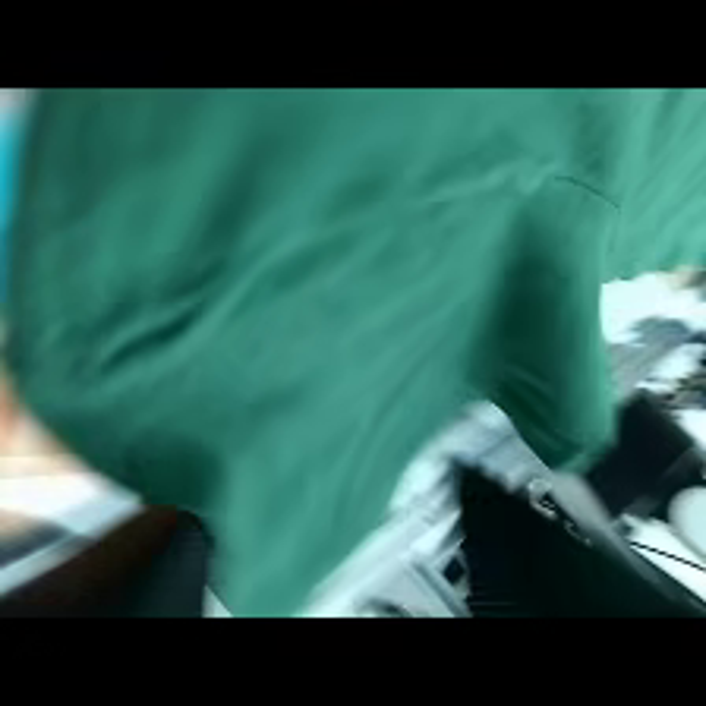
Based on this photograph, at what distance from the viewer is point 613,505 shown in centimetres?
66.6

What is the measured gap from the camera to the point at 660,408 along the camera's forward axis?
0.647m

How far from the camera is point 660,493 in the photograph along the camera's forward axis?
0.644 meters

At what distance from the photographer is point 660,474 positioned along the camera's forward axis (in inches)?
25.26

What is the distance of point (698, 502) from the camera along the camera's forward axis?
62.7 centimetres

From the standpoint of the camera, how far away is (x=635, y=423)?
64.9 centimetres
